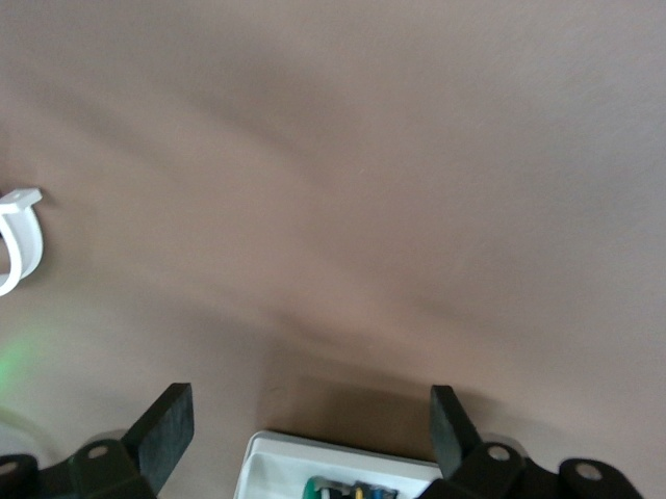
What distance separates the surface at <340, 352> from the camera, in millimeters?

366 millimeters or so.

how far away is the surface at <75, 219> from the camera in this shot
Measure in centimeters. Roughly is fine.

31 centimeters.

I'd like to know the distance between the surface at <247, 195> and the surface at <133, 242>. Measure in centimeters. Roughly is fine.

They're about 11 centimeters apart.

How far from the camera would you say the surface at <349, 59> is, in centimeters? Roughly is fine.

About 22 centimeters.

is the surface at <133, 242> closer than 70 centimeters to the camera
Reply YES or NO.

YES

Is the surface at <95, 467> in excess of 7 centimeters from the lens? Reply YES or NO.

YES

